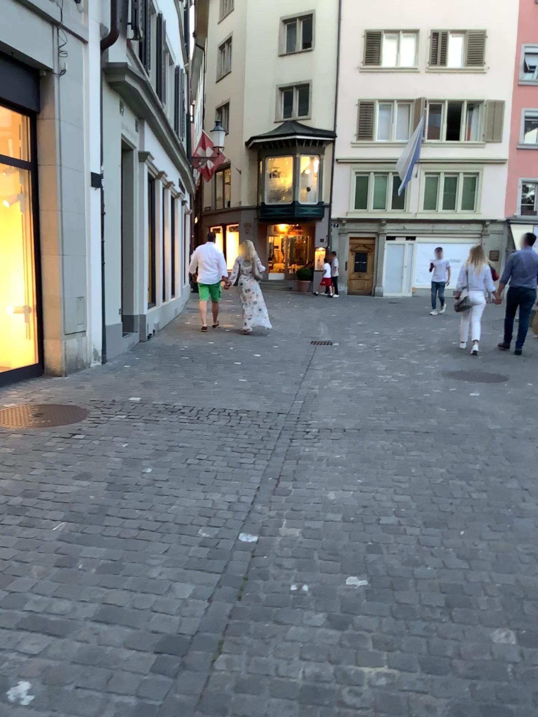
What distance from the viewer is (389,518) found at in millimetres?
3096

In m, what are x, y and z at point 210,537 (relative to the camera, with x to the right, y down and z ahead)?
(-0.28, 0.91, 2.88)

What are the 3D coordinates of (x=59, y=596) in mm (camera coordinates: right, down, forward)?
(-822, 968, 2330)

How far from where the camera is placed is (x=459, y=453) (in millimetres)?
4117

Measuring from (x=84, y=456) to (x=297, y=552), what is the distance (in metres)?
1.79

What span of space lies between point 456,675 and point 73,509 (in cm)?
203

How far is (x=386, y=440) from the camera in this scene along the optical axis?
174 inches

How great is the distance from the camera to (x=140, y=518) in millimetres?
3041

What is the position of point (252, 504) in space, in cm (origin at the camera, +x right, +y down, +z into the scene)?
(-9, 85, 329)

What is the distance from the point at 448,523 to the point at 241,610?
126 centimetres

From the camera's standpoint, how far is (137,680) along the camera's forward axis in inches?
74.5

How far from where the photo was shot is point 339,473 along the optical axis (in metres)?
3.75

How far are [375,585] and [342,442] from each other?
1928mm

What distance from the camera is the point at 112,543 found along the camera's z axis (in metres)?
2.76

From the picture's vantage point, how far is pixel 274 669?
195 cm

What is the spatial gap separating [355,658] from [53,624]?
109 cm

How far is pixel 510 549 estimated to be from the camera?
2.75m
